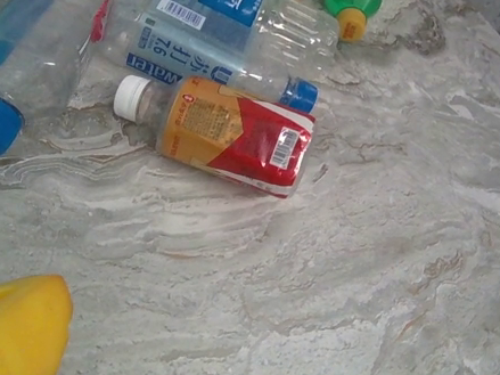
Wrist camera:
**In a straight line, how far is the plastic bottles at column 223, row 27 from the fingertips?
A: 260 millimeters B: 418 millimeters C: 672 millimeters D: 162 millimeters**
A

